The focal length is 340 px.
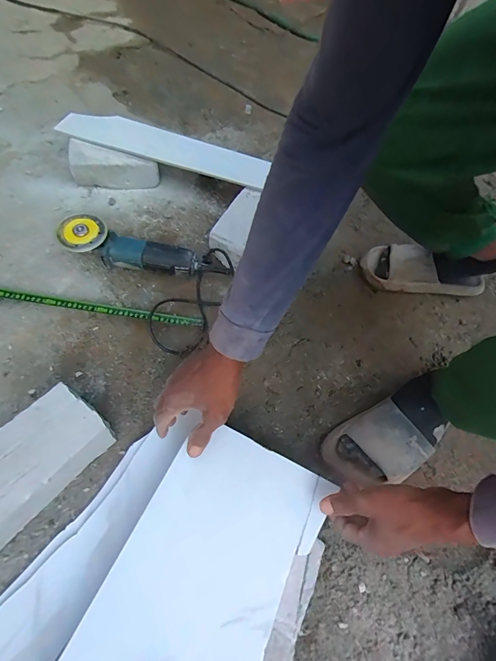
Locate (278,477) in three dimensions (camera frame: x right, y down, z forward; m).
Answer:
(0.043, 0.207, 0.482)

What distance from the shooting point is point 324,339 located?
2.260ft

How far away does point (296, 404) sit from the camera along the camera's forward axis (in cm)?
62.0

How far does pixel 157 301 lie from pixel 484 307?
721mm

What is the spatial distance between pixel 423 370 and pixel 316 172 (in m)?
0.536

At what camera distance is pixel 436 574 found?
1.607ft

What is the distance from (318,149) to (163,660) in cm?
55.0

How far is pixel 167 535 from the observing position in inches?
17.25

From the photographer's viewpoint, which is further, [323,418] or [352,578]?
[323,418]

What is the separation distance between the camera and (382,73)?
0.261 metres

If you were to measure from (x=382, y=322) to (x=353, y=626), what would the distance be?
20.33 inches

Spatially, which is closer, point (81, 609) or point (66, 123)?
point (81, 609)

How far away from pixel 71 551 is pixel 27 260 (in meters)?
0.581

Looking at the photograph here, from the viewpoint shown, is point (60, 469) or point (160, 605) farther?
point (60, 469)

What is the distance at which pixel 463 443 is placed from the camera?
59.8cm

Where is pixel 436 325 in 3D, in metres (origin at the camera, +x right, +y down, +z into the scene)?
(0.407, -0.010, 0.740)

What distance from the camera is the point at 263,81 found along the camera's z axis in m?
1.256

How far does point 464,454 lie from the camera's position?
1.939 feet

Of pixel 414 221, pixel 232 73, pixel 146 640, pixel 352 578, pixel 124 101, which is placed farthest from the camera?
pixel 232 73

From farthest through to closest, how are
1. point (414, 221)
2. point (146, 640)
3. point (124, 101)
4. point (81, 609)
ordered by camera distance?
1. point (124, 101)
2. point (414, 221)
3. point (81, 609)
4. point (146, 640)

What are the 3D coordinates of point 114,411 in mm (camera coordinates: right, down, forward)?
(-228, 139, 584)

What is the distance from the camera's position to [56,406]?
510 mm

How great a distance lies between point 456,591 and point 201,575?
0.378 metres
